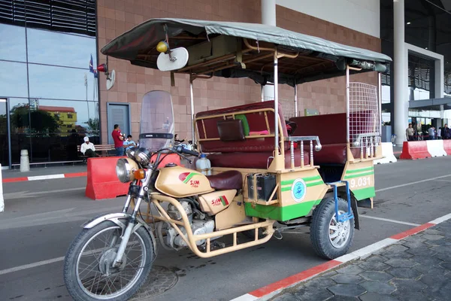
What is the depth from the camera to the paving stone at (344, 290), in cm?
324.4
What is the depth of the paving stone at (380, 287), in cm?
330.1
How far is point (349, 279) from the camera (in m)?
3.496
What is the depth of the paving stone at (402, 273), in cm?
360.4
